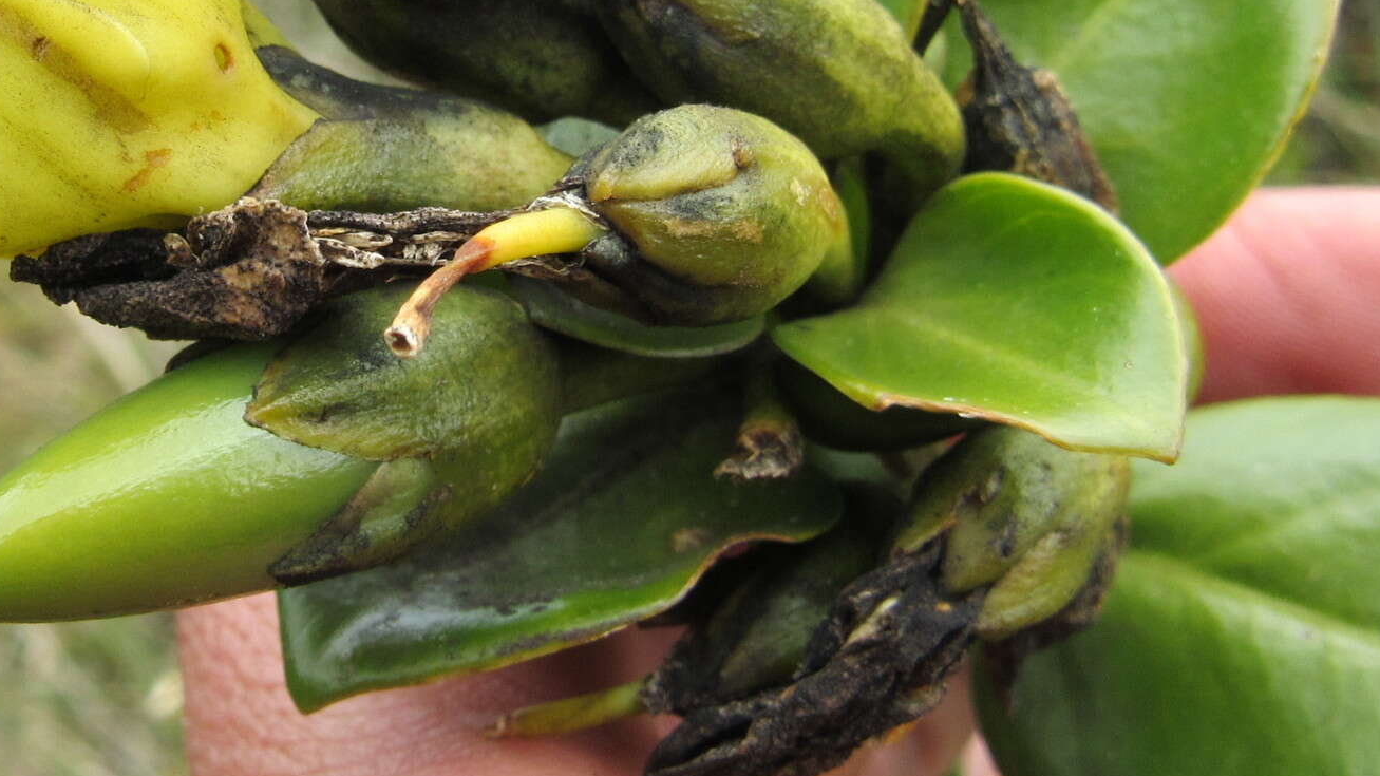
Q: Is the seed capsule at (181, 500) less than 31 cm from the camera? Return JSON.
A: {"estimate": true}
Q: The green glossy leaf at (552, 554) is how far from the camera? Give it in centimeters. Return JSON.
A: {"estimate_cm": 14.7}
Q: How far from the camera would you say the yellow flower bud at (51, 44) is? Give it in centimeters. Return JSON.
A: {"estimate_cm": 11.8}
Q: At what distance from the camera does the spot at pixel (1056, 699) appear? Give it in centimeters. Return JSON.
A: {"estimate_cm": 16.9}
